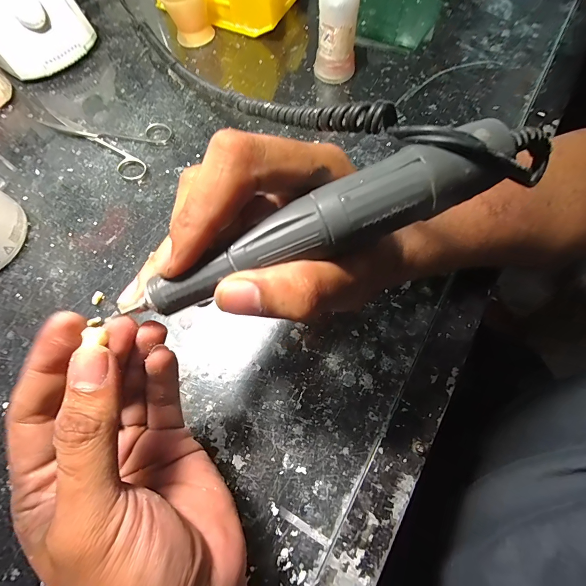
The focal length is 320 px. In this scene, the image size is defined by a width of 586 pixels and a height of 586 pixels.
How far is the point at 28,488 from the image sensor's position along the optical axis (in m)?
0.13

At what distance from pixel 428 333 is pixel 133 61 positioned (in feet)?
1.43

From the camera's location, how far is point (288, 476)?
211 millimetres

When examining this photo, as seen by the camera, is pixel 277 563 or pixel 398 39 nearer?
pixel 277 563

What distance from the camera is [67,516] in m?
0.11

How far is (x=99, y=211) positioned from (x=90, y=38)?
8.95 inches

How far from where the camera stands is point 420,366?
0.776 feet

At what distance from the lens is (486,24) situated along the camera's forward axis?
1.215ft

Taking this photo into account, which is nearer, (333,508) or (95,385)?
(95,385)

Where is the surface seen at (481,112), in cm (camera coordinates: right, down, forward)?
(19.2, -18.3, 32.2)

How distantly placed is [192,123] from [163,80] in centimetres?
7.7

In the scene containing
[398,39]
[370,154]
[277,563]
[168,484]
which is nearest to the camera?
[168,484]

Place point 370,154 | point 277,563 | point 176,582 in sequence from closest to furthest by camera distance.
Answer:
point 176,582 < point 277,563 < point 370,154

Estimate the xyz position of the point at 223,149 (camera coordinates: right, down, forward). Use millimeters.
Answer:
(-22, -46, 102)

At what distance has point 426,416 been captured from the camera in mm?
224

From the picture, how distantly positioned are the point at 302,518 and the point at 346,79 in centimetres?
40.5

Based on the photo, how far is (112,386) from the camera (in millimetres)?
126

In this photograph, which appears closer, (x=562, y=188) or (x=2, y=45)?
(x=562, y=188)

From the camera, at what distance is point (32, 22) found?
1.061ft

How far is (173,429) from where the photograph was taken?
6.70 inches

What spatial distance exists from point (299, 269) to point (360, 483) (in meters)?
0.17

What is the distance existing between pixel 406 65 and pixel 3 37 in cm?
41.7

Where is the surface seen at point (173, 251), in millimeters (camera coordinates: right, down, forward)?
(-41, -14, 111)
